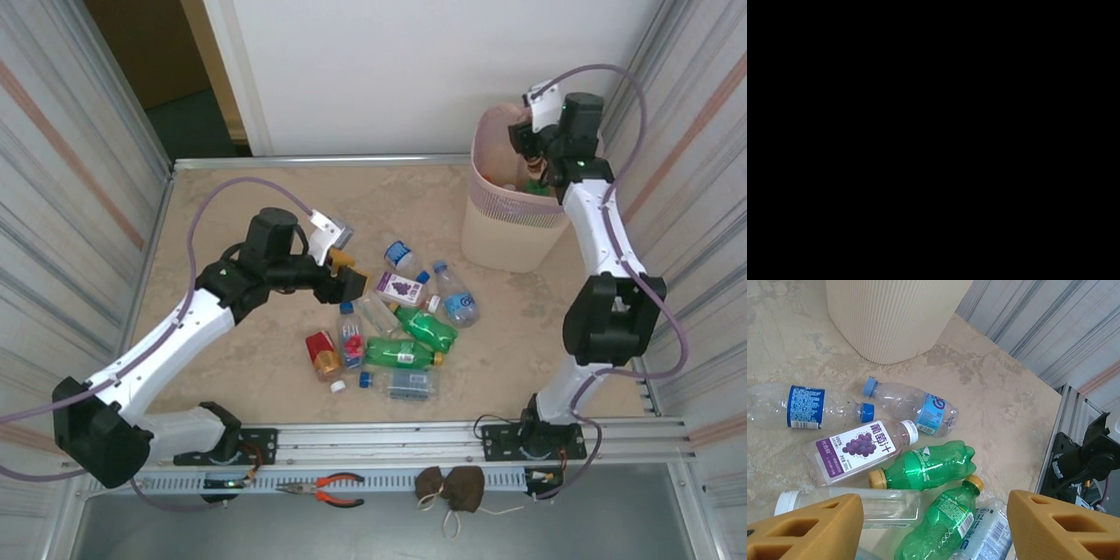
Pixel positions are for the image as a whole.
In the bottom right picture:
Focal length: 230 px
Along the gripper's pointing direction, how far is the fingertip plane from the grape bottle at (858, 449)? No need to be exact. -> Around 19 cm.
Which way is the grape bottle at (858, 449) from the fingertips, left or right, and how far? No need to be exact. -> Left by 10 cm.
